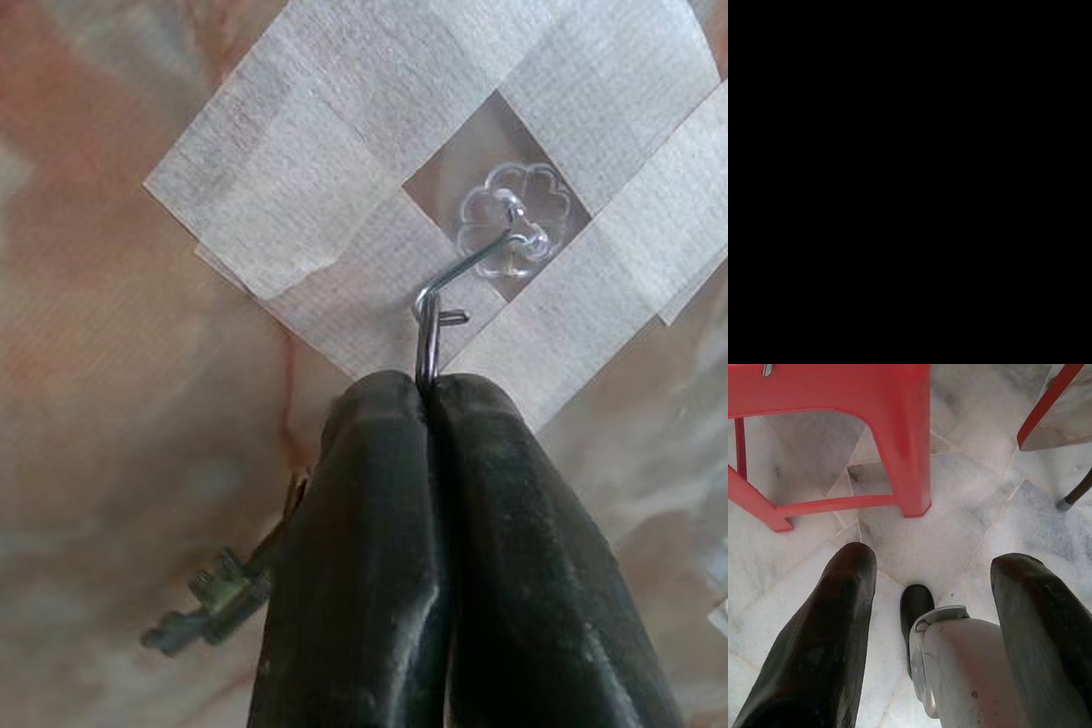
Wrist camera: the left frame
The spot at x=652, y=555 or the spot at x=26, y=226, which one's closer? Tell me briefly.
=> The spot at x=26, y=226.
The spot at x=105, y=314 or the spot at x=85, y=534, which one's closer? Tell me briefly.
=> The spot at x=105, y=314.
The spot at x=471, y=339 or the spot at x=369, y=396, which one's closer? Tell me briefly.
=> The spot at x=369, y=396.
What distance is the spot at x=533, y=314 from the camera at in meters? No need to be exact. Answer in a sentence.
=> I'd say 0.13 m.
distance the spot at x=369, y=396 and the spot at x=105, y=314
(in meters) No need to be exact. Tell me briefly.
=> ~0.05 m
